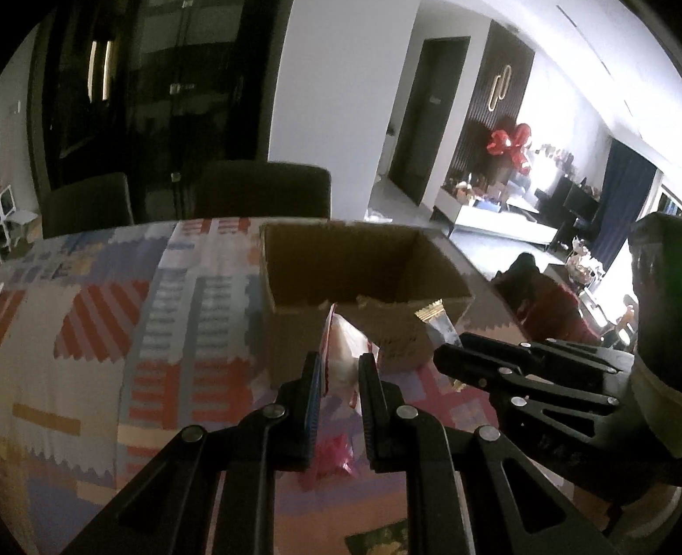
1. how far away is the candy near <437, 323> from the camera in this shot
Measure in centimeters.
15.7
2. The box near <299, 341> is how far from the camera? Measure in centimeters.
25.3
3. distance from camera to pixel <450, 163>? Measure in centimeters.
234.0
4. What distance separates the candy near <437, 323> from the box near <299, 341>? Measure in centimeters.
14.3
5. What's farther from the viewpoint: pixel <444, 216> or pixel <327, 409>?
pixel <444, 216>
